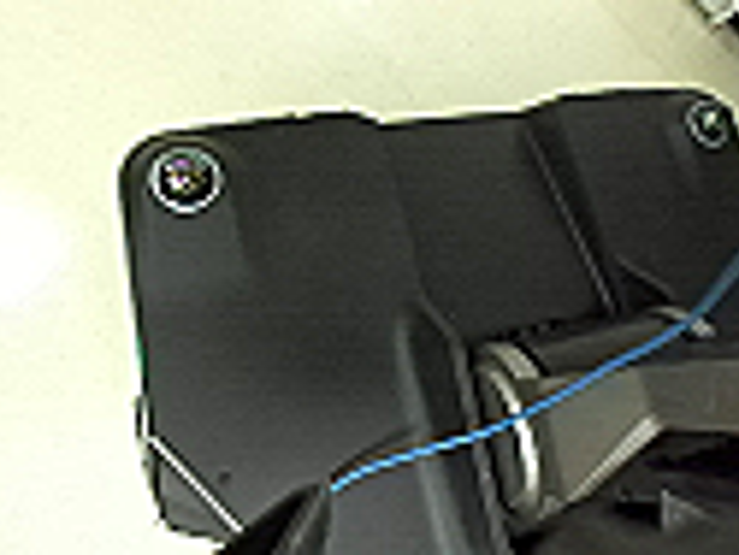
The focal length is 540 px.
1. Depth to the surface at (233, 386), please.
16.3 in
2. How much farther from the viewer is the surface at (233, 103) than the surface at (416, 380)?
14.8 in
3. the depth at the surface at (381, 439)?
15.5 in
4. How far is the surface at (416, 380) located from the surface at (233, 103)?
21.7 in
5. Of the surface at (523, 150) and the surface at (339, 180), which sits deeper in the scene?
the surface at (523, 150)
